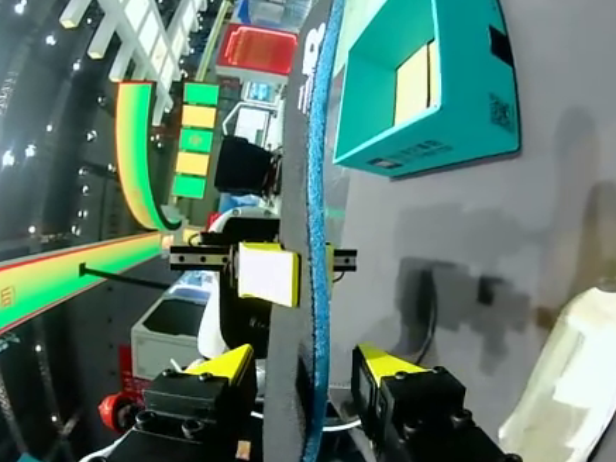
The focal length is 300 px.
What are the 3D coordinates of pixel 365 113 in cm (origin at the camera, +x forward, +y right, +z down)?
(63.3, 13.1, -26.7)

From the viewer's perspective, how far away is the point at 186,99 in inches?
275.23

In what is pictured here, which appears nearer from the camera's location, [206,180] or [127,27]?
[127,27]

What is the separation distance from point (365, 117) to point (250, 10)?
8029 millimetres

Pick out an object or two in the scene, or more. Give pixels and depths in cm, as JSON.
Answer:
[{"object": "insole", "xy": [310, 197], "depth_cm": 9.4}]

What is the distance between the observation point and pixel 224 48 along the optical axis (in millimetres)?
6413

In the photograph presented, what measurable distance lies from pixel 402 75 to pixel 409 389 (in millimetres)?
711

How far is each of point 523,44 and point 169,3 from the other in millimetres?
9220

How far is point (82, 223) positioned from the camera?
18.865 ft

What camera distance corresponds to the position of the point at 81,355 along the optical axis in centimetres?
582.3

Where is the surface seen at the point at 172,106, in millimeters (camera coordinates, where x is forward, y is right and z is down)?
(6957, -3610, -3378)

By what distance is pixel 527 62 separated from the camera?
0.890ft

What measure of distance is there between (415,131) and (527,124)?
0.155m

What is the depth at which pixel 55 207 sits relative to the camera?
4748mm

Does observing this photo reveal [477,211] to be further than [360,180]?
No

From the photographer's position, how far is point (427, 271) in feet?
1.559

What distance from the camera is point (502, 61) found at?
0.291 metres

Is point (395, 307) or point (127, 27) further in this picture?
point (127, 27)
